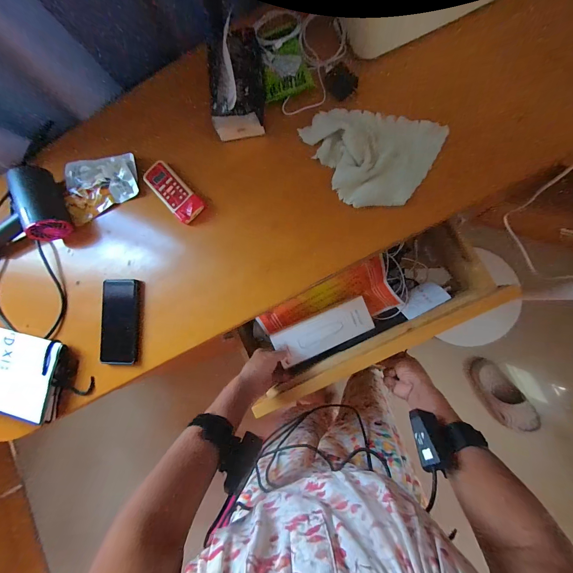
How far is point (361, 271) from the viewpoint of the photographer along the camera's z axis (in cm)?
54.2

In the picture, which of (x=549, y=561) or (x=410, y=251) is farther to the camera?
(x=410, y=251)

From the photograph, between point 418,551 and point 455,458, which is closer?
point 418,551

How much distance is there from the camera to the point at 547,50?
445 millimetres

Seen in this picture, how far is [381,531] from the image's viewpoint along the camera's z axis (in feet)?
0.755

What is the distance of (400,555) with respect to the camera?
20.8 centimetres

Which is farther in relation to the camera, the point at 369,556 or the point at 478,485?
the point at 478,485

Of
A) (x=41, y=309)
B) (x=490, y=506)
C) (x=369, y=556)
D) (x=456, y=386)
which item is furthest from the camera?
(x=456, y=386)

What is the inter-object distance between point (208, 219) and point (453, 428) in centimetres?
51.5

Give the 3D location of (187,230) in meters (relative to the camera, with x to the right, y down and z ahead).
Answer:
(-0.187, -0.105, 0.506)

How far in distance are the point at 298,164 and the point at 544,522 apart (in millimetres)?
547

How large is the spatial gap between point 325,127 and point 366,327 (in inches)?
14.84

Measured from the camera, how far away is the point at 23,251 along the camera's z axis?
0.579m

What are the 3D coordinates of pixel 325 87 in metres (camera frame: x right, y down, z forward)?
(0.069, -0.351, 0.472)

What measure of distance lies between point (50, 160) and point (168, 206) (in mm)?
349

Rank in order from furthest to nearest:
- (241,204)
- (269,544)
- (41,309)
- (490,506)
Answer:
1. (41,309)
2. (241,204)
3. (490,506)
4. (269,544)

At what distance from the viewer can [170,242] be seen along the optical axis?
1.673 ft

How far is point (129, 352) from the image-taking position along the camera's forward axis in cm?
50.6

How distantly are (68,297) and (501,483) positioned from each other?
739 millimetres

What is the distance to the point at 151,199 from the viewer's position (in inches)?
19.97

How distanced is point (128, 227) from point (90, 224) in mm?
91

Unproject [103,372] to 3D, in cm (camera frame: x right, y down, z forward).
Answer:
(-35.0, 16.4, 51.2)

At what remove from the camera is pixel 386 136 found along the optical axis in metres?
0.454
